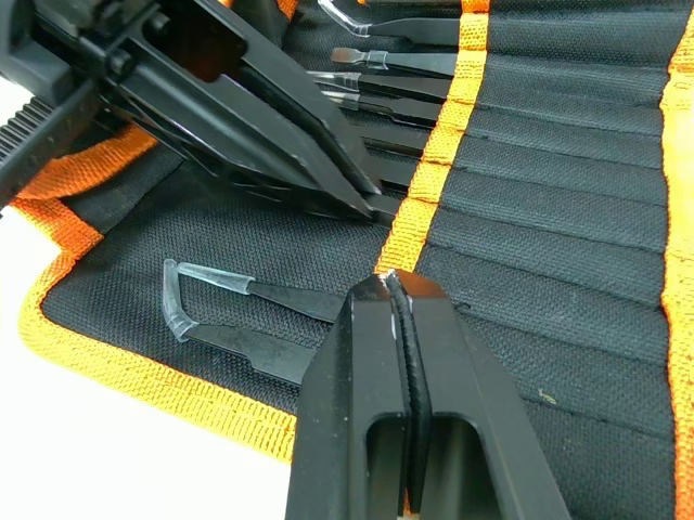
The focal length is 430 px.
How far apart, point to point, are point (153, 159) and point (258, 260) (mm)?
58 millimetres
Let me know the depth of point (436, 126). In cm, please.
14.0 centimetres
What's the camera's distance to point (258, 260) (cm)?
11.9 centimetres
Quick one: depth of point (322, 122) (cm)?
11.2 centimetres
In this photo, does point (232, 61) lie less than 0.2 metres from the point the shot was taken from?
yes
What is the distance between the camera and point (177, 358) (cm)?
10.5 centimetres
